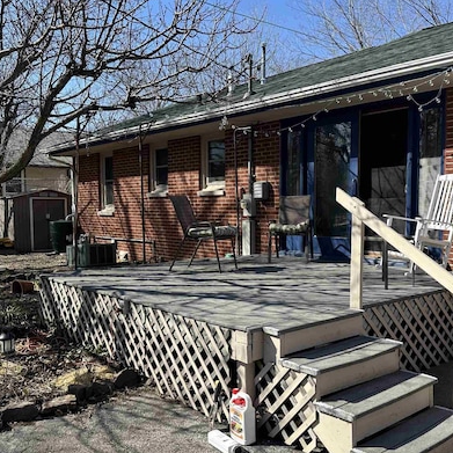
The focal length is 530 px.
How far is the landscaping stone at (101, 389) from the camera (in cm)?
386.9
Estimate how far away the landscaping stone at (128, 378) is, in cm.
409.2
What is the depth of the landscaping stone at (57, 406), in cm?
358.2
